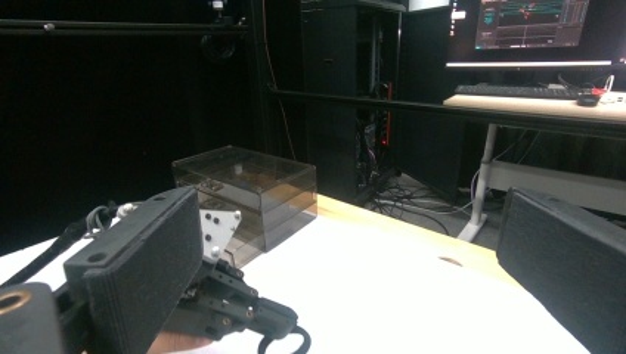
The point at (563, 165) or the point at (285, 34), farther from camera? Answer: That would be the point at (563, 165).
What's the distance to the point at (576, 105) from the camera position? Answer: Roughly 112.2 cm from the viewpoint.
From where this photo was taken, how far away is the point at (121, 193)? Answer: Maybe 109.3 cm.
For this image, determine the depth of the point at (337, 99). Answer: 129.4 cm, roughly.
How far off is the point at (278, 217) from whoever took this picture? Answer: Roughly 50.4 cm from the viewpoint.
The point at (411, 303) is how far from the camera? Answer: Looks like 39.2 cm.
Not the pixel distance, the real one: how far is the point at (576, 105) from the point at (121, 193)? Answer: Roughly 161.4 cm in a straight line.
